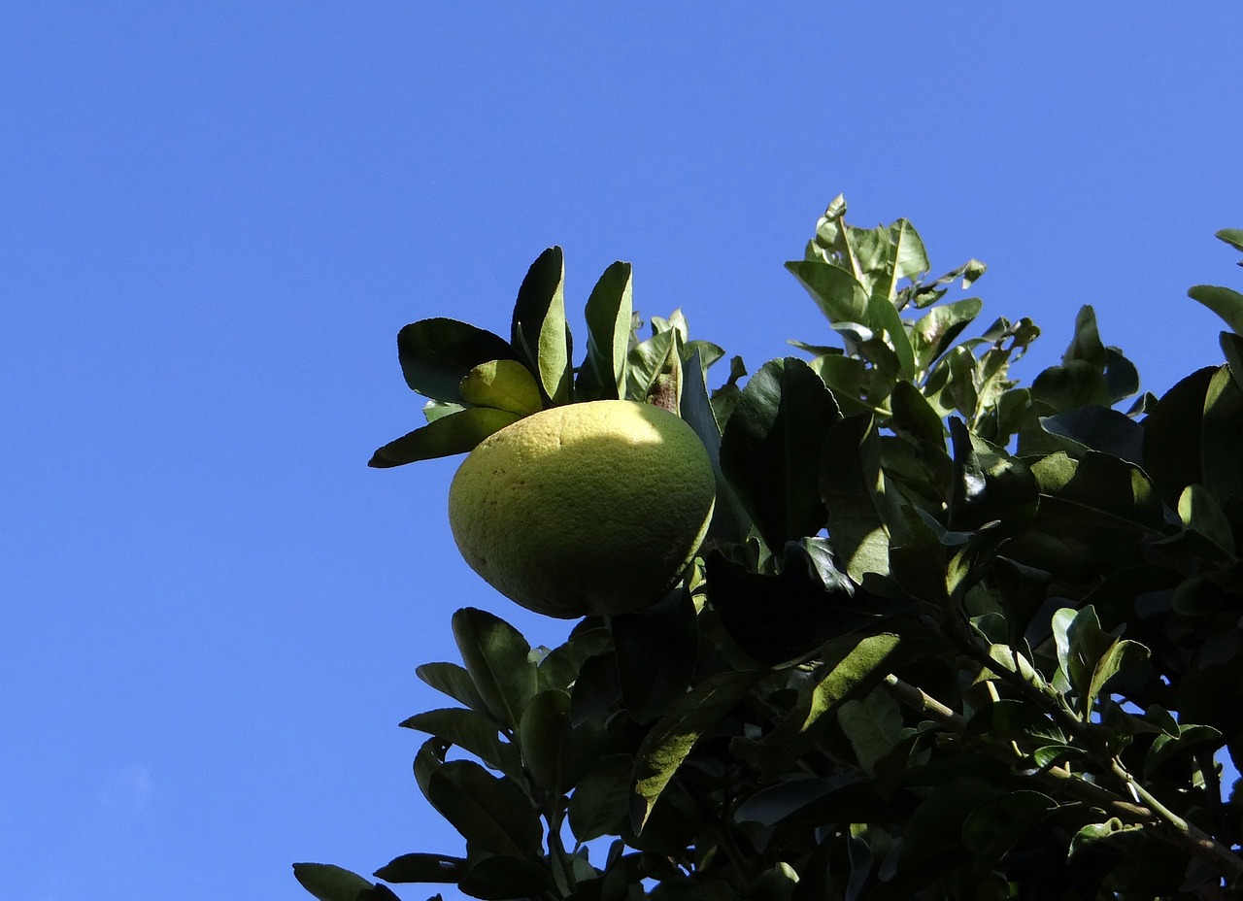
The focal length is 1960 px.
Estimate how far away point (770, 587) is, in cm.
92.7
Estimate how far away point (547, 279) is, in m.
1.023
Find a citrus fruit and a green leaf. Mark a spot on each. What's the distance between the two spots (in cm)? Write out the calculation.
Citrus fruit: at (583, 507), depth ≈ 93.1 cm
Green leaf: at (711, 438), depth ≈ 103.3 cm
Offset across the image ≈ 7.4 cm
Depth offset = 103.3 - 93.1 = 10.2 cm
Straight-line distance = √(offset across the image² + depth offset²) = √(7.4² + 10.2²) = 12.6 cm
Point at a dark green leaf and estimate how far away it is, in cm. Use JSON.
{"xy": [778, 449], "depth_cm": 97.9}
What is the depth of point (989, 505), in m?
0.954
